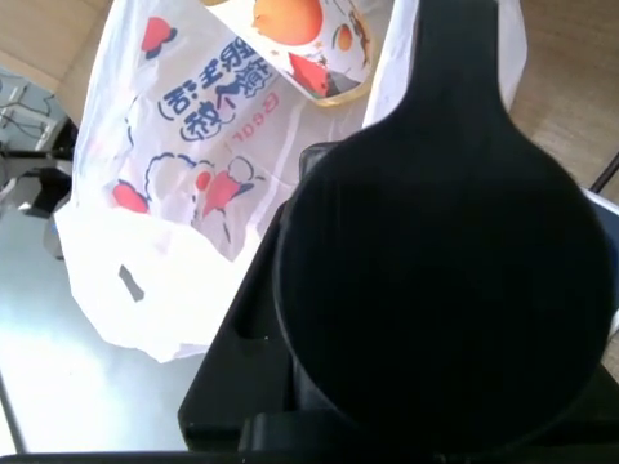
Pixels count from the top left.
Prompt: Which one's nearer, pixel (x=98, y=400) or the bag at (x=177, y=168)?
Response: the bag at (x=177, y=168)

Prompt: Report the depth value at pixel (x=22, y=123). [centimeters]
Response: 235.3 cm

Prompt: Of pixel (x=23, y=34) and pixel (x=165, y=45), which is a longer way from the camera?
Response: pixel (x=23, y=34)

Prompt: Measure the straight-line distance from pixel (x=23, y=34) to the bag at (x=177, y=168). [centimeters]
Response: 41.1 cm

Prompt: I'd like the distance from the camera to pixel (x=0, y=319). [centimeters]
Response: 224.7 cm

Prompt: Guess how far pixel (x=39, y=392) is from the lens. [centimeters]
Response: 186.3 cm

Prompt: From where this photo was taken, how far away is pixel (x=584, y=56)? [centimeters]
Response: 24.0 cm

